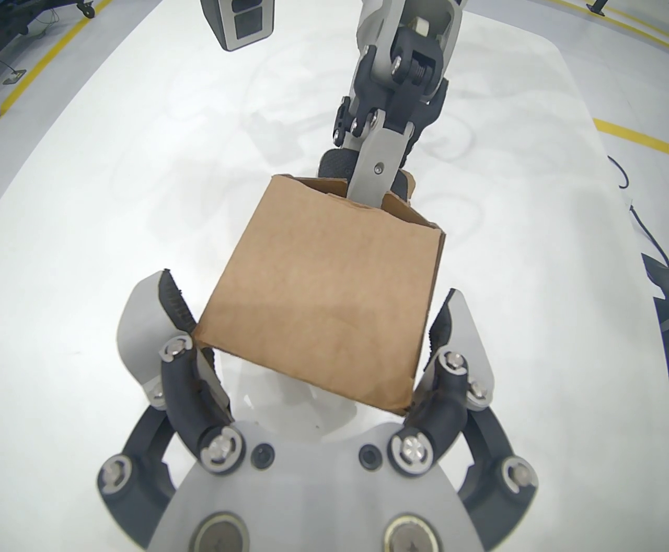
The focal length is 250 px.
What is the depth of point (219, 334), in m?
0.087
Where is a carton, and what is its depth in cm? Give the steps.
Position in the image: (323, 293)
Edges: (235, 247), (427, 317)
Apparent span = sqrt((427 - 235)^2 + (317 - 247)^2) = 204 px
Physical span ≈ 7.9 cm
Depth = focal length * physical span / apparent span = 250 * 7.9 / 204 = 9.7 cm
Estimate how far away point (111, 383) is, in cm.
15.0
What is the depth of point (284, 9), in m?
0.312
